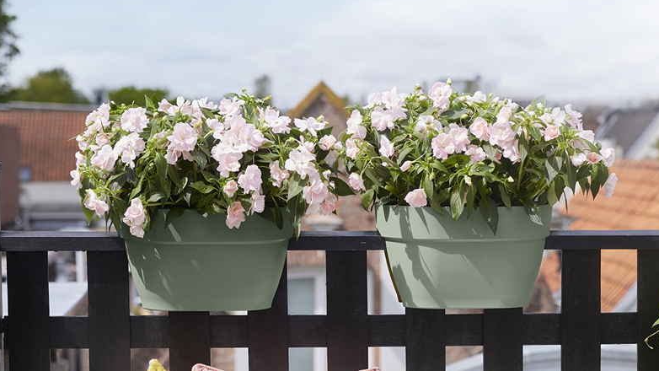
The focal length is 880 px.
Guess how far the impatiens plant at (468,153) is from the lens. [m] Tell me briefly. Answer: Maybe 2.20 m.
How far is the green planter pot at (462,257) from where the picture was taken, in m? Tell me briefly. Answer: That's 2.28 m.
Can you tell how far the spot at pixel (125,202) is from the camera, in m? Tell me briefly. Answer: The depth is 2.25 m.
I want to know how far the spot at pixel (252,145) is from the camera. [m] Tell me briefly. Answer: The spot at pixel (252,145) sits about 2.20 m away.
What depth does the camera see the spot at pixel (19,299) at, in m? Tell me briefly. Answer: Somewhere near 2.48 m.
